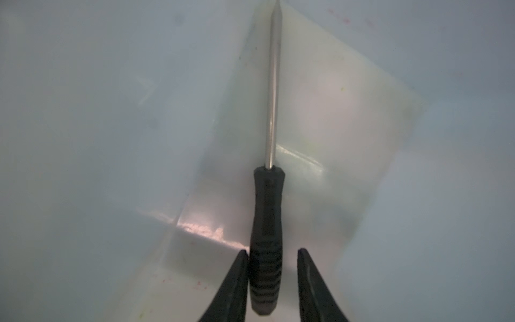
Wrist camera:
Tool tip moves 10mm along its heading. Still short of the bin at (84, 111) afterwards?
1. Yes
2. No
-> 1
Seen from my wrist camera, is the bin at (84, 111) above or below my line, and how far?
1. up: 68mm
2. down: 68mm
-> 1
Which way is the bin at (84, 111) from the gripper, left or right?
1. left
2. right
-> 1
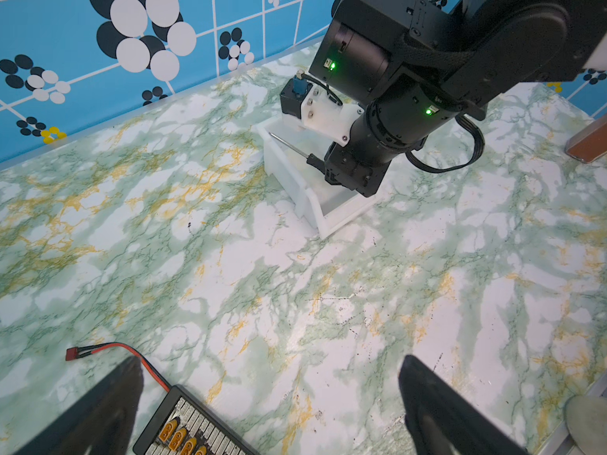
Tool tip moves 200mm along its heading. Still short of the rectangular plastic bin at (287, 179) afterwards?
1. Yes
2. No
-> 1
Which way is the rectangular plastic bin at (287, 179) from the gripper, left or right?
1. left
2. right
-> 2
